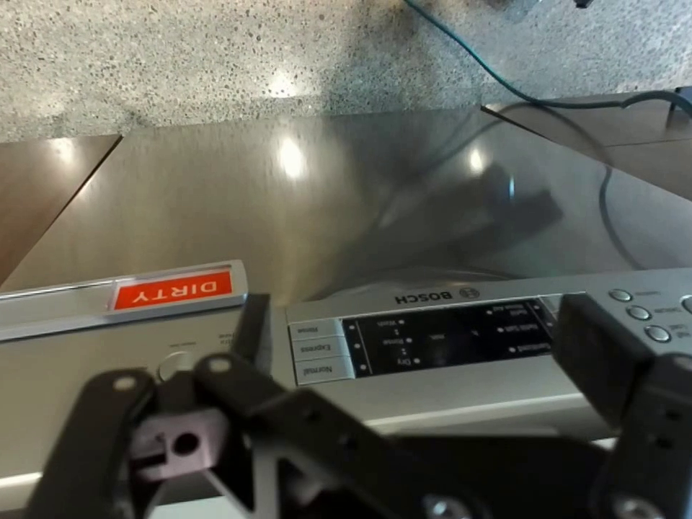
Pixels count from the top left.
Does the gap between the lens and the black display exceed 0.6 m? Answer yes or no. It may not be in the frame, in which case answer None.
No
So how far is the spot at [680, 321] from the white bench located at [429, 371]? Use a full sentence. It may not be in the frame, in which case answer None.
None
Where in the image can you see a round emblem? It may not be in the frame, in which case answer None.
[468, 292]
